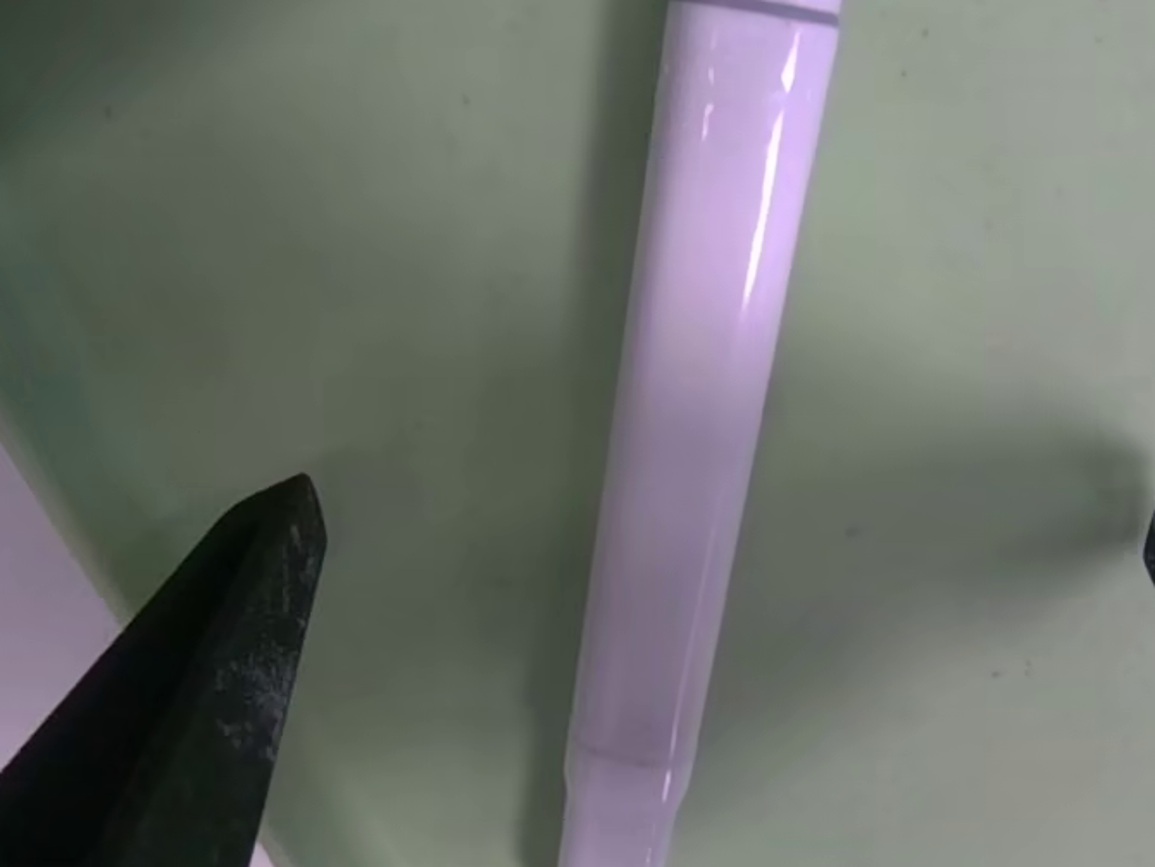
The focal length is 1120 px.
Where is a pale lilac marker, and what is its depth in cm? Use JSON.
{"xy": [750, 42], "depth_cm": 10.1}
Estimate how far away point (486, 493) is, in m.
0.136
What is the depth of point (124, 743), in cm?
8.4
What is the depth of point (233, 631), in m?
0.096
